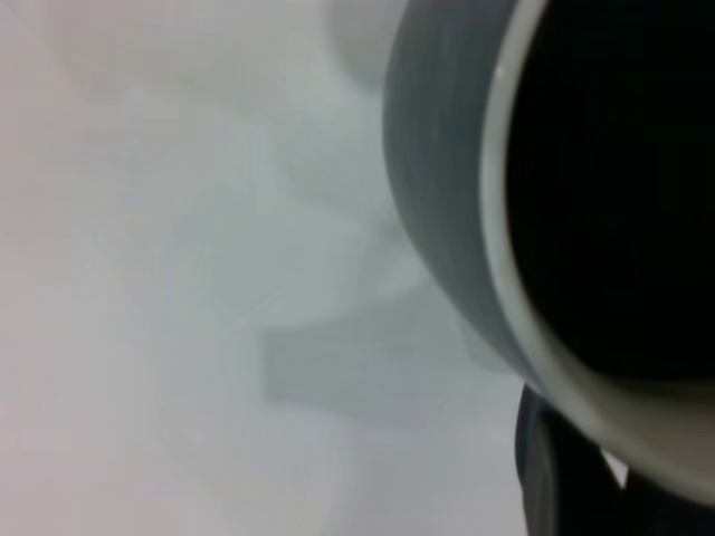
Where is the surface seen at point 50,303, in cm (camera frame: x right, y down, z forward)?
(-8.4, 0.8, 19.3)

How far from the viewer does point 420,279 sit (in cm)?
19.5

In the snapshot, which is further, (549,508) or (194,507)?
(194,507)

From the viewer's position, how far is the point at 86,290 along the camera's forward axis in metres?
0.192

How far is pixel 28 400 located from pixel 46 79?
0.091m

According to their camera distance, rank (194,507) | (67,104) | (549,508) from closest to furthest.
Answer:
(549,508)
(67,104)
(194,507)

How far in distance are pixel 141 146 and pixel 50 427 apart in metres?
0.088

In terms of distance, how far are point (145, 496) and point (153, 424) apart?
0.080 feet

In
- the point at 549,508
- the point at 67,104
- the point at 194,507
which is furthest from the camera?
the point at 194,507

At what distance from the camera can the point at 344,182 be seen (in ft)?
0.614

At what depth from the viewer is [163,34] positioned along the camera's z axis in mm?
176

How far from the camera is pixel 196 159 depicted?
18.4 cm

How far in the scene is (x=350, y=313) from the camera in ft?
0.646

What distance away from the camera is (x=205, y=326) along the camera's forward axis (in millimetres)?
196

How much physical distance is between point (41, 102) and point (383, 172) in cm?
9.1

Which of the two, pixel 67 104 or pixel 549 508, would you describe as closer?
pixel 549 508

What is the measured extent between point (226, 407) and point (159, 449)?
0.025 metres

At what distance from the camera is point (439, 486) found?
21.2 centimetres

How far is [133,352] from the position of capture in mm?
197

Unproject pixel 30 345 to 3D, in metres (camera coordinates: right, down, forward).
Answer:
(-0.091, 0.021, 0.196)

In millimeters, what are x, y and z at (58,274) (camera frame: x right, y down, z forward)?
(-81, 0, 191)

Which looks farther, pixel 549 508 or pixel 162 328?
pixel 162 328
